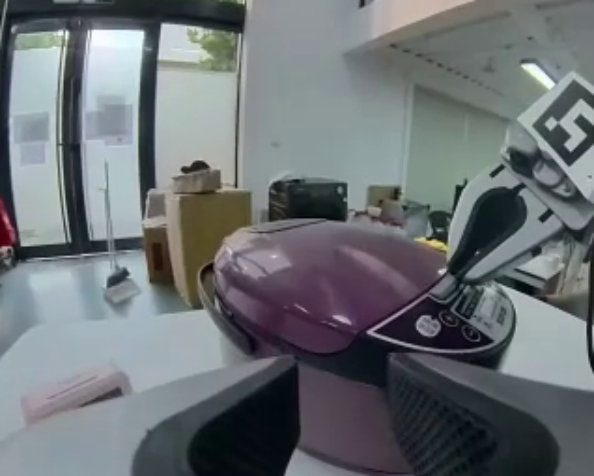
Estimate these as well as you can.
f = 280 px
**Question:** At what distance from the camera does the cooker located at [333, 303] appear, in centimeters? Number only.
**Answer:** 21.8

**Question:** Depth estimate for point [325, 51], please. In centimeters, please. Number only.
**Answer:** 292.4

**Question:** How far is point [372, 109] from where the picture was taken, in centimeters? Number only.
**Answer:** 340.7

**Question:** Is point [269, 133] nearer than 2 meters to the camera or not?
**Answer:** No.

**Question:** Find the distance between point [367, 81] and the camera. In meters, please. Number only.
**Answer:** 3.241

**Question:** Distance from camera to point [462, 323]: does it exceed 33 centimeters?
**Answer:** No.

